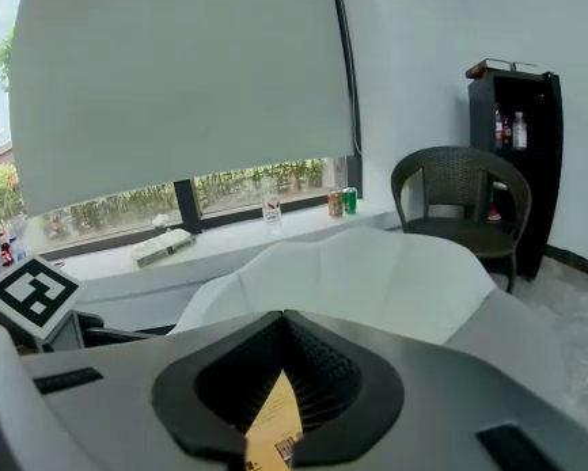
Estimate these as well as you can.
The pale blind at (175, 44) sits 564 millimeters from the camera.
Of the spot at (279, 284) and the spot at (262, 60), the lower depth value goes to the spot at (279, 284).
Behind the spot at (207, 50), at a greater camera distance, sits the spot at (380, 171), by 309 millimeters.
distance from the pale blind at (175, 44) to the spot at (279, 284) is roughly 1040 millimeters
